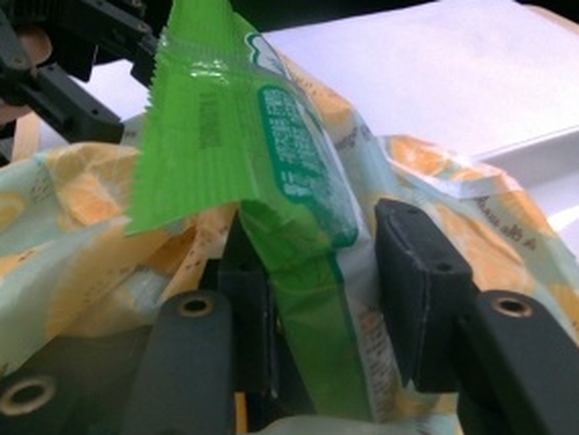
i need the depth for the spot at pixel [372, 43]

43 centimeters.

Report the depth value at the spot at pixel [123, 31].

22 centimeters.

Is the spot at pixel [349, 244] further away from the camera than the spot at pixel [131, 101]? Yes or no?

No.

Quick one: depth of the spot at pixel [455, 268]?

8 centimeters.

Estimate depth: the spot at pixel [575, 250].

24 centimeters.

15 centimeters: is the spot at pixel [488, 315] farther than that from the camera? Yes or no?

No.

